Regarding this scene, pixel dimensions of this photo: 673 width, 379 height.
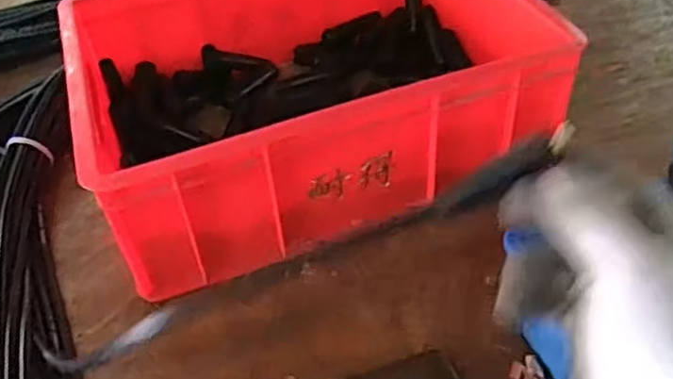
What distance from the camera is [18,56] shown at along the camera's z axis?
82.4cm

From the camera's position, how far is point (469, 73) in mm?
534

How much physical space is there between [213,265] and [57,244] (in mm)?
163

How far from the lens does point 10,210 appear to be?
23.50 inches

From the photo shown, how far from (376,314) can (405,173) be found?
0.12 meters

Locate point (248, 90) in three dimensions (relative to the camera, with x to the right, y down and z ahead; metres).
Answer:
(-0.096, -0.108, 0.723)

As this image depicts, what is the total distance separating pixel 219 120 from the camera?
716 millimetres

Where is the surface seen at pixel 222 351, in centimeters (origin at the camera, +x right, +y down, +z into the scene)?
(-8.9, 12.6, 52.6)

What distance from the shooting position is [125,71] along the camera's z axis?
0.69m

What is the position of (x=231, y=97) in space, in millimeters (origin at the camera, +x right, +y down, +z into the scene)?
(-118, -103, 744)

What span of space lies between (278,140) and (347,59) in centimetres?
28.2

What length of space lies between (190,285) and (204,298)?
1.6 centimetres

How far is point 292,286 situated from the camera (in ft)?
1.85

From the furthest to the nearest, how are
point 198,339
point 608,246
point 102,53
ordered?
1. point 102,53
2. point 198,339
3. point 608,246

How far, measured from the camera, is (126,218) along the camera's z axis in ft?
1.60

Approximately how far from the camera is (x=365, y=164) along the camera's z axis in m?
0.55

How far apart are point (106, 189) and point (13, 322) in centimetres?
15.5

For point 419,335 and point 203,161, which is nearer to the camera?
point 203,161

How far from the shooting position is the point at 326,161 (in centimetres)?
53.2

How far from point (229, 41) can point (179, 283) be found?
0.30 metres

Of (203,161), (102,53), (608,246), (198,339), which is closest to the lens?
(608,246)

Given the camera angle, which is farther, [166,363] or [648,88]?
[648,88]

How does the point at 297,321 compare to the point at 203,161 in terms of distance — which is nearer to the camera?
the point at 203,161
